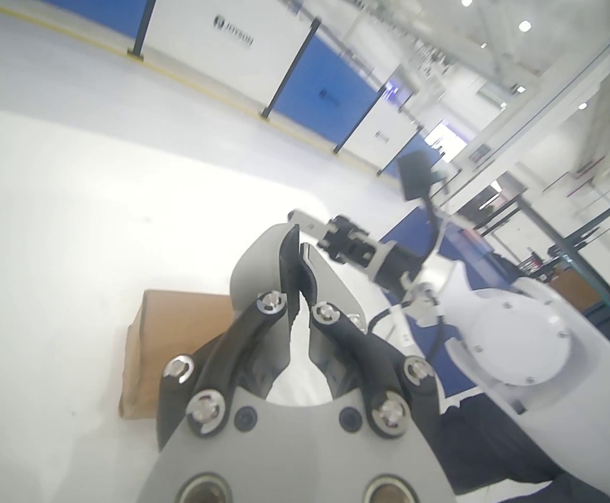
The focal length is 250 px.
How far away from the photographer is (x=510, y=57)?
14.961ft

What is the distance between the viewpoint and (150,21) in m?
1.993

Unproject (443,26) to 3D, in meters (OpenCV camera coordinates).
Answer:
(2.790, -4.515, 4.599)

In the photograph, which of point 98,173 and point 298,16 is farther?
point 298,16

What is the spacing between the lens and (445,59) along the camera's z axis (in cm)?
525.8

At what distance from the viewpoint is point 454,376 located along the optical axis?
529mm

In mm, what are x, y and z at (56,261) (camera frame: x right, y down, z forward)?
(-253, 10, 234)

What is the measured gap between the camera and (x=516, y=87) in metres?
4.742

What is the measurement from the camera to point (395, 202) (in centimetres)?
450.1

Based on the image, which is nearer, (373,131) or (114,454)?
(114,454)

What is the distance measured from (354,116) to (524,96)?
3825 mm

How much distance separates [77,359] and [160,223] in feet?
0.647

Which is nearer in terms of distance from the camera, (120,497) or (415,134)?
(120,497)

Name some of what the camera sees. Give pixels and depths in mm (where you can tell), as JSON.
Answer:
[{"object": "carton", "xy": [171, 337]}, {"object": "table", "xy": [83, 208], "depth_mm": 286}]

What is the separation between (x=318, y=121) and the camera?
3440 millimetres

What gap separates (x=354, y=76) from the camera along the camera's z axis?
307.6 centimetres

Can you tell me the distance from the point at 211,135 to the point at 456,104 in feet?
20.347

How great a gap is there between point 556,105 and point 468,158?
5.531 ft
